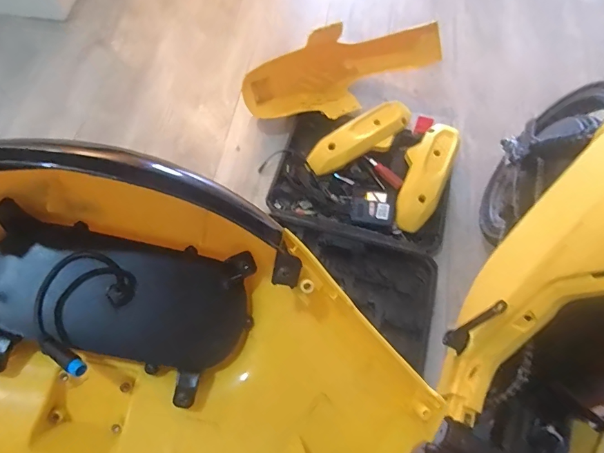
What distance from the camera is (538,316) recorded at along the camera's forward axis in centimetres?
54.7

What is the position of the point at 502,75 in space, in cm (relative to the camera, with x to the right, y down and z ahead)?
(59.1, -44.7, 128.7)

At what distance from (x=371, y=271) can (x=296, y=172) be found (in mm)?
309

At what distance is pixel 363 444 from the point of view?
9.74 inches

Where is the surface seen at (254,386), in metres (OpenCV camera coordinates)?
(-0.030, 0.101, 0.262)

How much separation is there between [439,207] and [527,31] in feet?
2.475

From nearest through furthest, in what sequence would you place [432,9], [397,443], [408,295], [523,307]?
1. [397,443]
2. [523,307]
3. [408,295]
4. [432,9]

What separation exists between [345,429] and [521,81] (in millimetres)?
1309

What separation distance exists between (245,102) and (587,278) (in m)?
0.866

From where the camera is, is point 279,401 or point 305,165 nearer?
point 279,401

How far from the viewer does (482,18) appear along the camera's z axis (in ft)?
4.518

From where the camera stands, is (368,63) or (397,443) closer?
(397,443)

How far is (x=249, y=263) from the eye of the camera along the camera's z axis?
9.96 inches

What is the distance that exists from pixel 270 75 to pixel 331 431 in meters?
0.979

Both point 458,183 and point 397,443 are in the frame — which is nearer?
point 397,443

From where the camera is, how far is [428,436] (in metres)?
0.235

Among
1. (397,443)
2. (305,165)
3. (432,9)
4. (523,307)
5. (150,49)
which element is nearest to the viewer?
(397,443)

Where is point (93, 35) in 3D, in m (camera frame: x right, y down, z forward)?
(-0.639, -0.585, 1.270)

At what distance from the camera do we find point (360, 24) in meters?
1.353

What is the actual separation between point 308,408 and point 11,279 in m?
0.197

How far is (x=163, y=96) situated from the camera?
118.7cm

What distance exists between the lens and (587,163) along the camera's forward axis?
597mm

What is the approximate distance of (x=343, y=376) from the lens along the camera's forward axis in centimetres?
26.0
